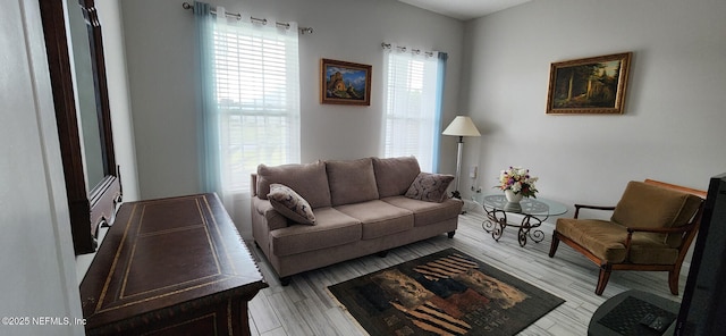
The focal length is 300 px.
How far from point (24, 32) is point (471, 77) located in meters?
4.62

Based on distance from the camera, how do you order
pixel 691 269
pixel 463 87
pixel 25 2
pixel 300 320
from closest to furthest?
pixel 25 2
pixel 691 269
pixel 300 320
pixel 463 87

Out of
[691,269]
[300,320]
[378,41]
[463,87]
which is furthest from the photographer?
[463,87]

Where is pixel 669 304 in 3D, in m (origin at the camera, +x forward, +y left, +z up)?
(1.48, -1.50, -0.67)

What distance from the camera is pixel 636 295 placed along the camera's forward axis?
1588 mm

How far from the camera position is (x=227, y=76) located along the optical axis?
2.84 meters

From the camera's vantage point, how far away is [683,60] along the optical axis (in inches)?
104

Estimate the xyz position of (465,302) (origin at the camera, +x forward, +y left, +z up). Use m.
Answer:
(2.26, -0.77, -1.00)

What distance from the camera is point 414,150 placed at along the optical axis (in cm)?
428

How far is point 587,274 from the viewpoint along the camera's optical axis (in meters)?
2.72

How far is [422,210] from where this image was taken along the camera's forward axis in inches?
122

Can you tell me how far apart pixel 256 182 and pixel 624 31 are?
3.87 m

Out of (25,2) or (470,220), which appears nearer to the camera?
(25,2)

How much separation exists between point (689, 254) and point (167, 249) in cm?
404

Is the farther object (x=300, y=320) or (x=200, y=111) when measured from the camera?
(x=200, y=111)

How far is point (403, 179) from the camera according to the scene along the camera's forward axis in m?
3.69

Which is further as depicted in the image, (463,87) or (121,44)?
(463,87)

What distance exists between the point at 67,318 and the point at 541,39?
4.41 meters

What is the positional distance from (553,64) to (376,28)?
82.2 inches

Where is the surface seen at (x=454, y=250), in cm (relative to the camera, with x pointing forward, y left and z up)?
(317, -95, -86)

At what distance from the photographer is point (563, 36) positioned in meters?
3.40

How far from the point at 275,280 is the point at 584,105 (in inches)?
141

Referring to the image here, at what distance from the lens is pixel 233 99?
2.90 metres
